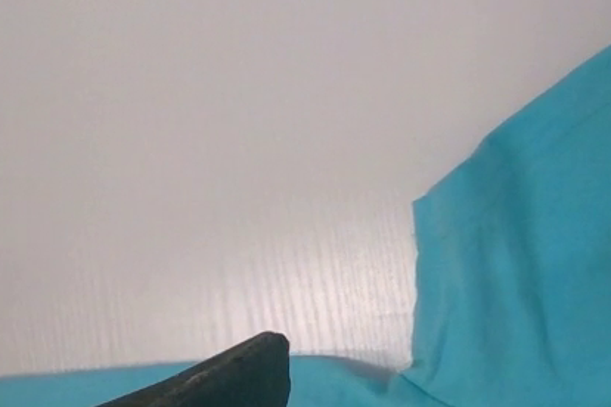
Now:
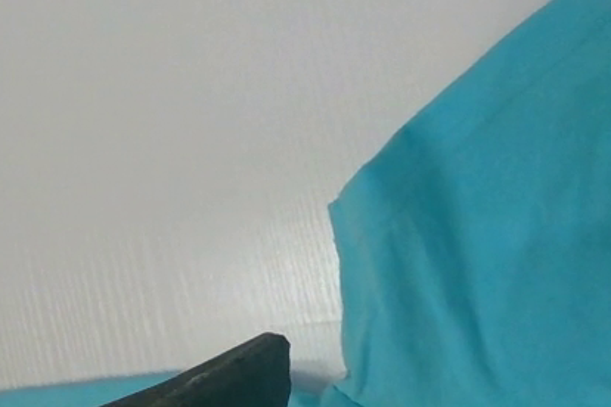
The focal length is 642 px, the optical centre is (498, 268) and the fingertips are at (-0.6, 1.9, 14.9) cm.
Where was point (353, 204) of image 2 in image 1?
[443, 200]
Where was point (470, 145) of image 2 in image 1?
[549, 153]
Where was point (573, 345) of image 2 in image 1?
out of view
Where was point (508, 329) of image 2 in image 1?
[573, 324]
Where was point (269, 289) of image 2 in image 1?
[339, 281]
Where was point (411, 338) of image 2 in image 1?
[485, 329]
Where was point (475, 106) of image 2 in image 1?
[558, 119]
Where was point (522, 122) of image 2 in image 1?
[599, 136]
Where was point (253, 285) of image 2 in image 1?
[323, 276]
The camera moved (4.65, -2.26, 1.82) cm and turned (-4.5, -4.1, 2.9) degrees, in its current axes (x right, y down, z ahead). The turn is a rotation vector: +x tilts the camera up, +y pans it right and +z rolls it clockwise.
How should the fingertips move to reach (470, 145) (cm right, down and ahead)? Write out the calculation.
In image 1: (549, 153)
Lens distortion: small
Corrected for the turn = (549, 153) rotated by (4.5, 4.1, -2.9) degrees = (590, 95)
Shift in x = 590 - 470 = 120 px
Pixels from centre = 590 - 498 = 92 px
Depth = (focal length · move right - pixels from centre · move ahead) / shift = (642 · 4.65 - 92 · 1.82) / 120 = (2985.3 - 167.44) / 120 = 2817.86 / 120 = 23.5 cm
Right of the camera = (x - centre x) · depth / focal length = (470 - 498) · 23.5 / 642 = -1.0 cm
Down from the camera = (y - centre y) · depth / focal length = (145 - 268) · 23.5 / 642 = -4.5 cm
Offset = (right, down, depth) - fingertips = (-1.0, -4.5, 23.5) - (-0.6, 1.9, 14.9) = (-0.4, -6.4, 8.6) cm
Is that point where the fingertips would close? no
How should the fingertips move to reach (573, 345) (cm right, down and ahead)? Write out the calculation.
In image 1: out of view, so can't triangulate
Depth by eye ≈ 23.9 cm
Right of the camera = (x - centre x) · depth / focal length = (573 - 498) · 23.9 / 642 = 2.8 cm
Down from the camera = (y - centre y) · depth / focal length = (345 - 268) · 23.9 / 642 = 2.9 cm
Offset = (right, down, depth) - fingertips = (2.8, 2.9, 23.9) - (-0.6, 1.9, 14.9) = (3.4, 1.0, 9.0) cm
Is that point where the fingertips would close? no
